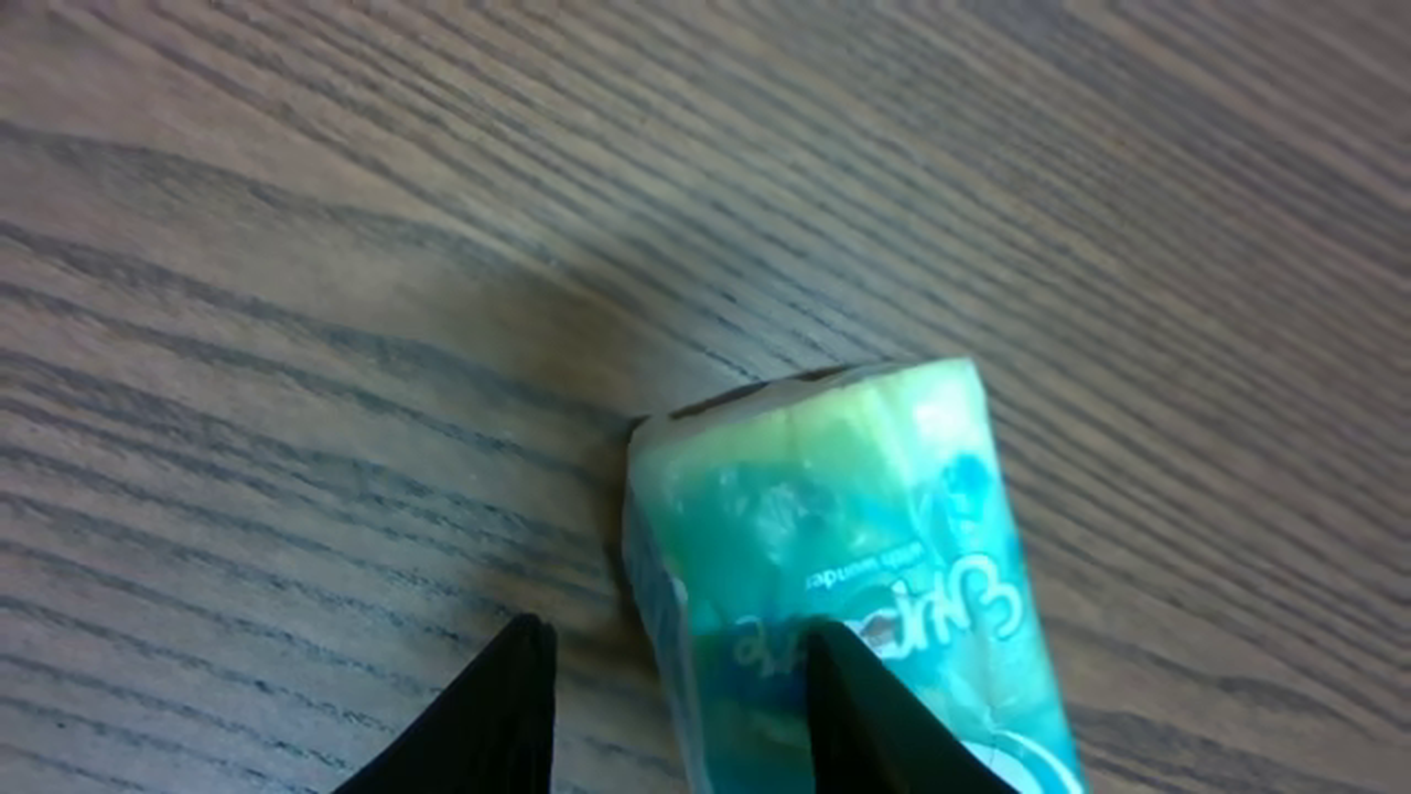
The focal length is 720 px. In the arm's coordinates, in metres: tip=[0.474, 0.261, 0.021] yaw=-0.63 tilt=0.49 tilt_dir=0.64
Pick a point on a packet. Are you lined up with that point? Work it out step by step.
Packet: pixel (885, 530)
Going straight down, the gripper lands at: (697, 656)
Gap right in the picture ≈ 0.023 m
Gap up in the picture ≈ 0.018 m
Picture right, in the arm's axes = (cos(yaw), sin(yaw)) = (cos(-0.63), sin(-0.63)) = (0.808, -0.589)
Picture up, in the arm's axes = (-sin(yaw), cos(yaw)) = (0.589, 0.808)
Move = gap right · picture right + gap up · picture up = 0.023 · (0.808, -0.589) + 0.018 · (0.589, 0.808) = (0.029, 0.001) m
New position = tip + move = (0.474, 0.261) + (0.029, 0.001) = (0.503, 0.262) m
Distance to move = √(0.029² + 0.001²) = 0.029 m
Lined up (within 0.02 m)? 0.029 ≥ 0.02, so no
